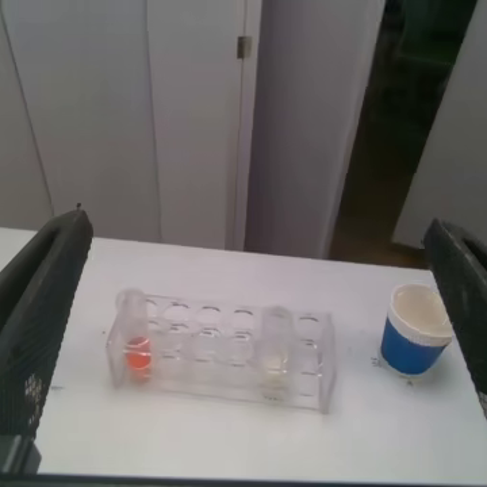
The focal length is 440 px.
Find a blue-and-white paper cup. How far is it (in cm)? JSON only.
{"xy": [418, 330], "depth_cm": 44.5}
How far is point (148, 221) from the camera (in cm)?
156.9
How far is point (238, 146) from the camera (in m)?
1.042
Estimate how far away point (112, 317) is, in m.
0.563
